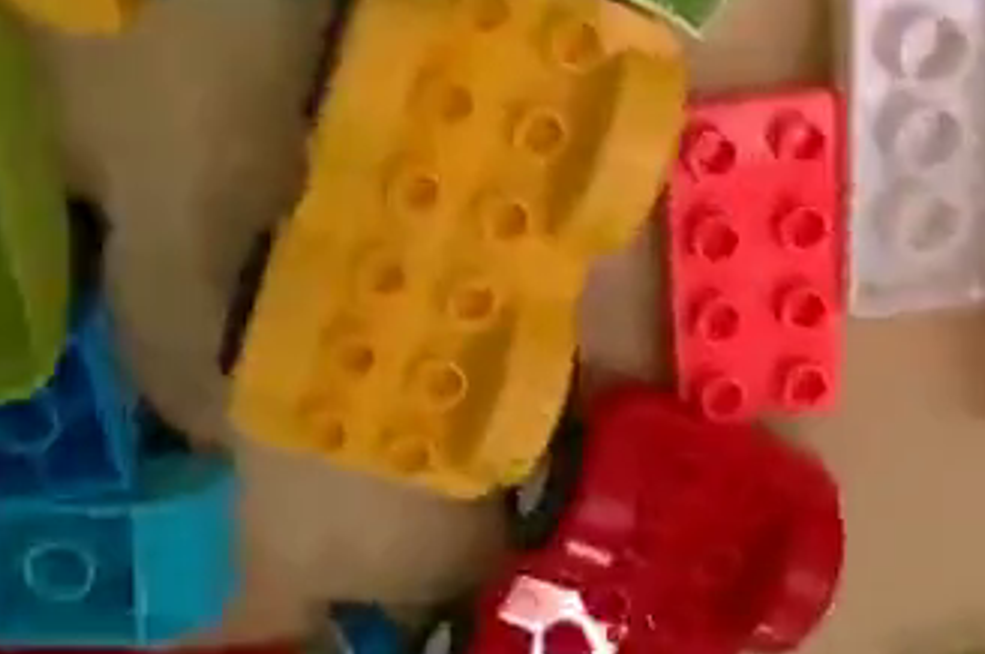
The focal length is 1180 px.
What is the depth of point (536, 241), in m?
0.201
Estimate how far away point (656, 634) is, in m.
0.232
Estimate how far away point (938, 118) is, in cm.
20.8
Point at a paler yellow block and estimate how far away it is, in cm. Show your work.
Position in the image: (497, 127)
Edge pixels: (309, 177), (586, 269)
Size in the image = sqrt((586 - 309)^2 + (269 - 177)^2) = 292 px
Real size: about 5.0 cm
Distance from the camera = focal length * real size / size in the image = 1180 * 5.0 / 292 = 20.2 cm
